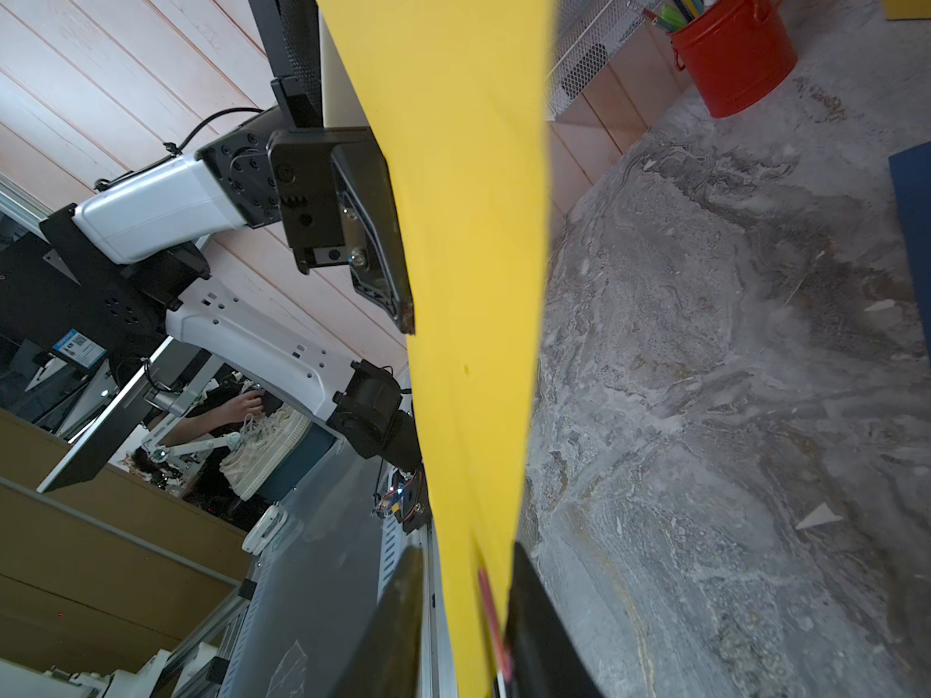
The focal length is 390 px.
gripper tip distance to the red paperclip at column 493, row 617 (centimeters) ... 1.5
